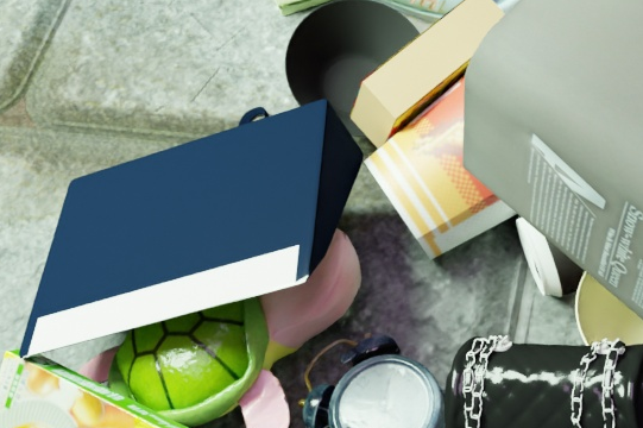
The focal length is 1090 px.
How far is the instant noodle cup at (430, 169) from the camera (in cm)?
85.6
